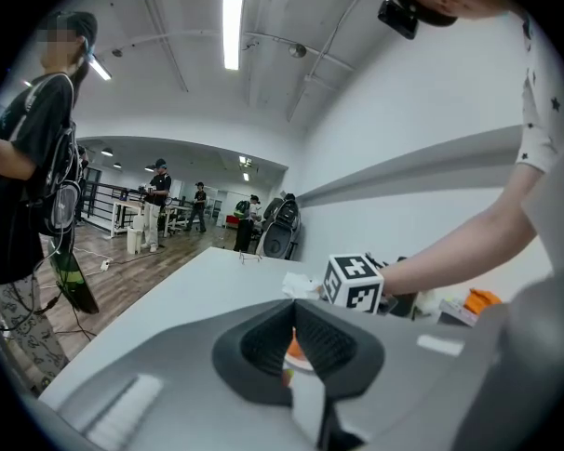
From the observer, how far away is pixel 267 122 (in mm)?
2455

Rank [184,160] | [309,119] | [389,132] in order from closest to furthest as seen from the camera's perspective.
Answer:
[389,132], [309,119], [184,160]

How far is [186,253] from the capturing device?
91.97 inches

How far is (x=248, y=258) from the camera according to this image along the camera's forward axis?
0.764m

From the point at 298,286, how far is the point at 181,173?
16.982 ft

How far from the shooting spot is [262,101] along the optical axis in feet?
7.440

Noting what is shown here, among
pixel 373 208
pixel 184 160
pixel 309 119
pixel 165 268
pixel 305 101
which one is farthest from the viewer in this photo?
pixel 184 160

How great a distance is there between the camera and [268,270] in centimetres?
66.2

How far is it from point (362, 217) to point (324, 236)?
0.538m

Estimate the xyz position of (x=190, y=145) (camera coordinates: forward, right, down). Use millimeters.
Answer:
(2328, -1828, -1594)

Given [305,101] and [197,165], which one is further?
[197,165]

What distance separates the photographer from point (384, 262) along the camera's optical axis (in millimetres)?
699

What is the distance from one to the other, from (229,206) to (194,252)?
2335 millimetres

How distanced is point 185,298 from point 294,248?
192.3cm

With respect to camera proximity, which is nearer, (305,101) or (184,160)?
(305,101)

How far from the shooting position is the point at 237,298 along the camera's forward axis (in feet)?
1.209

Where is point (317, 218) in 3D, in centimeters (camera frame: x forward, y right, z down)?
(171.4, 44.6, -9.4)

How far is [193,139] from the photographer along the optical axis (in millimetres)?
2184

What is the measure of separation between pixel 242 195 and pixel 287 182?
7.834ft

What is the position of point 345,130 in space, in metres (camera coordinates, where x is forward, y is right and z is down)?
(1.154, 0.613, -0.938)

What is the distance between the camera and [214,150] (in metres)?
2.433

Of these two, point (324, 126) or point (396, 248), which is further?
point (324, 126)

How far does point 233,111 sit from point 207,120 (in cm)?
53.8
